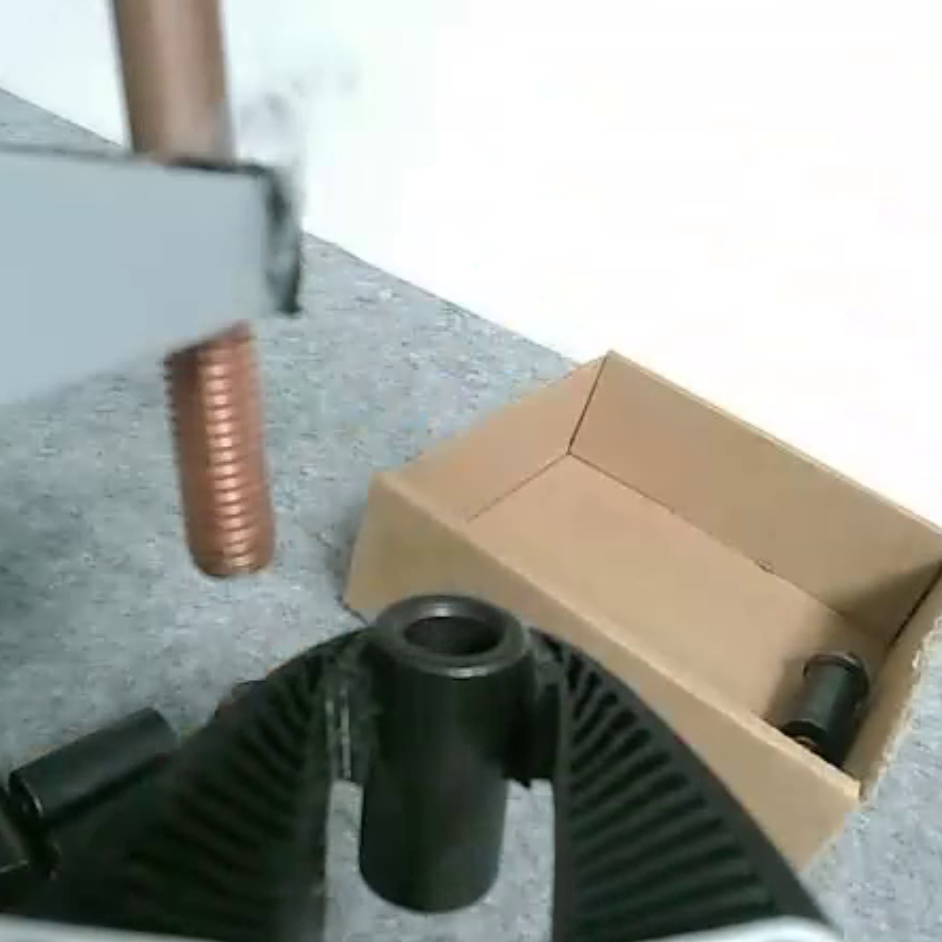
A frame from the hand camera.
At its longest, the black cylindrical sleeve measures roughly 0.04 m.
The distance from the camera to the black cylindrical sleeve is 0.11 m.
